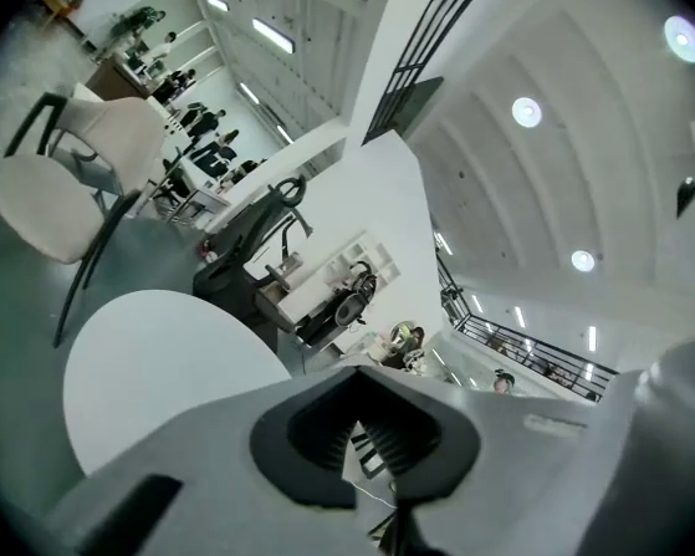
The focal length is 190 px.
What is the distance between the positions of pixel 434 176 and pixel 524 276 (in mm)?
5048

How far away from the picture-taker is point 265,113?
4.652 metres

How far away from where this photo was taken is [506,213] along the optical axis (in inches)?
181.21

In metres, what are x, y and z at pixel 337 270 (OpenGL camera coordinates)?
(-0.171, 0.130, -3.238)

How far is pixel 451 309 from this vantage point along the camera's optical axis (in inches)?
238.87

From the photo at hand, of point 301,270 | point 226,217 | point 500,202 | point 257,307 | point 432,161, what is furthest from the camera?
point 432,161

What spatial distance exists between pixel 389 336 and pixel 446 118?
621.4 cm

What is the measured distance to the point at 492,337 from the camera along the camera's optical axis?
464.8 centimetres

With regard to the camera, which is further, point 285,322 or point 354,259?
point 354,259

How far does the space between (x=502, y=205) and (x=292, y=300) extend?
252.77 inches

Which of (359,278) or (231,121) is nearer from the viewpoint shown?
(359,278)

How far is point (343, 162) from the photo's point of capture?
10.455 ft

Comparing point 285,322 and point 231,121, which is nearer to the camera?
point 285,322

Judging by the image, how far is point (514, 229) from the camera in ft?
15.368

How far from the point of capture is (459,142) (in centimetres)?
436.1

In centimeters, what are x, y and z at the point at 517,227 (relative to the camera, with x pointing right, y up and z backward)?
(530.2, 160.2, -450.9)

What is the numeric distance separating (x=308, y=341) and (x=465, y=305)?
19.392 feet

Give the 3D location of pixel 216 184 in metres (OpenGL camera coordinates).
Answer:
(-1.388, 0.984, -1.652)

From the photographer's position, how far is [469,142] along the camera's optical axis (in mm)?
4098

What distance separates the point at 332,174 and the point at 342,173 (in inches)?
7.36

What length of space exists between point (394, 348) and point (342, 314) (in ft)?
6.143

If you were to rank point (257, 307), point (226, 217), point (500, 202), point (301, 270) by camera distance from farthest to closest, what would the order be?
point (500, 202)
point (301, 270)
point (226, 217)
point (257, 307)

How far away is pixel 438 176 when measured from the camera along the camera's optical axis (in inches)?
235.05
